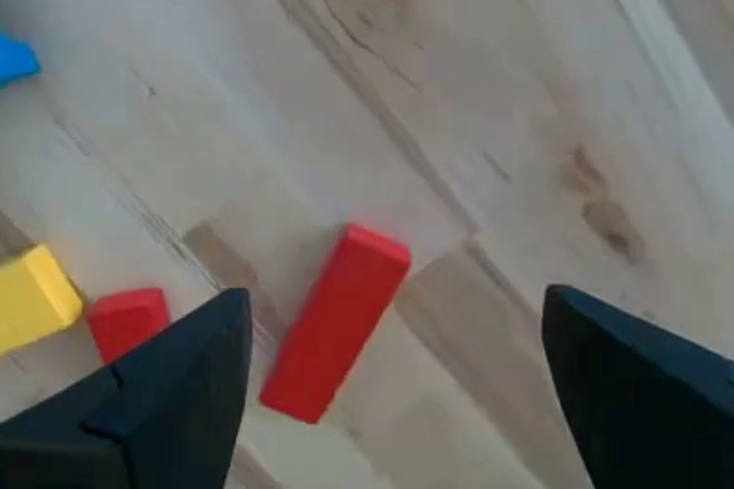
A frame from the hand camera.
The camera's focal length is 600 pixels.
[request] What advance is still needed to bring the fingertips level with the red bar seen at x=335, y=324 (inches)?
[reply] Something like 3.6 inches.
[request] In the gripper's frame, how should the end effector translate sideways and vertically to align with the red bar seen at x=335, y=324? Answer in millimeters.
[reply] It's 15 millimeters to the left and 59 millimeters down.
